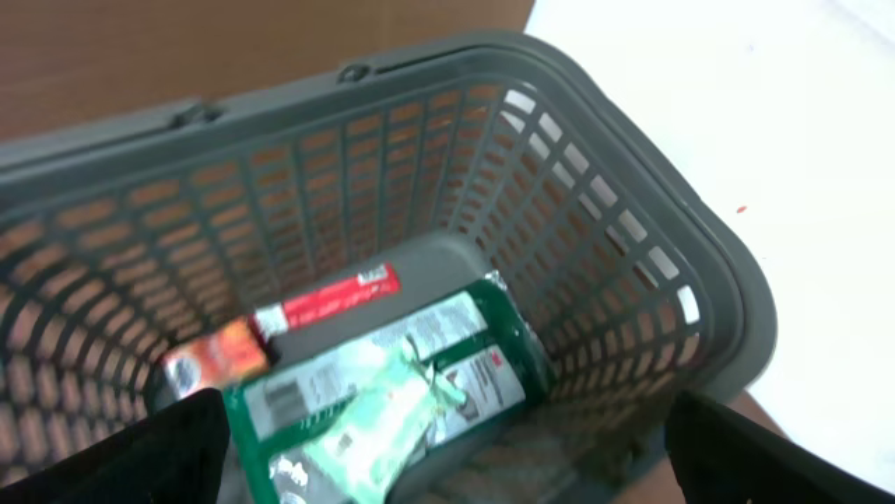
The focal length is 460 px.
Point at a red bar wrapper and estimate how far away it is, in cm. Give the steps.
Position in the image: (374, 284)
Endpoints: (258, 326), (396, 276)
Size in the image = sqrt((396 - 258)^2 + (326 - 276)^2) = 147 px
Physical size ≈ 15.0 cm
Depth = focal length * physical size / size in the image = 460 * 15.0 / 147 = 46.9 cm
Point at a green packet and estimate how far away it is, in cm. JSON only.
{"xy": [473, 338], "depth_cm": 47.9}
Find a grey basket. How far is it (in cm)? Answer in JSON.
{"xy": [449, 160], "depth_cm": 43.3}
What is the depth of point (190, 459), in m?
0.082
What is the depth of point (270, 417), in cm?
41.1
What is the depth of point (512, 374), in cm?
47.0
